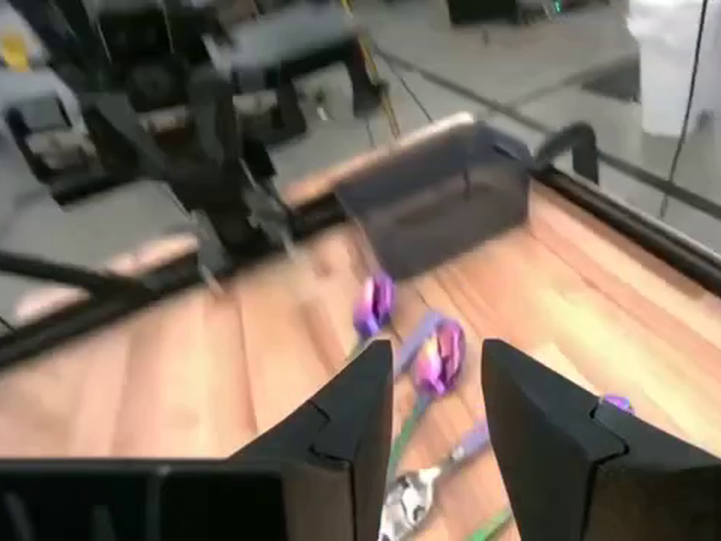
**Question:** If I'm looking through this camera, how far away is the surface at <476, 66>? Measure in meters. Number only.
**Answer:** 3.595

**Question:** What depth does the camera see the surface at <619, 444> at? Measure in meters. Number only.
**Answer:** 0.059

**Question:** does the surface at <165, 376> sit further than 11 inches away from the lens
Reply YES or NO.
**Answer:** YES.

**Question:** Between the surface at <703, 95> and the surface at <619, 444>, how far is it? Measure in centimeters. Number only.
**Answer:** 249.0

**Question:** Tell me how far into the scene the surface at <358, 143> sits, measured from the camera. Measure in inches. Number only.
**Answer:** 118.2

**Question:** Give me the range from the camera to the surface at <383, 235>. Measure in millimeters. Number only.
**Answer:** 483

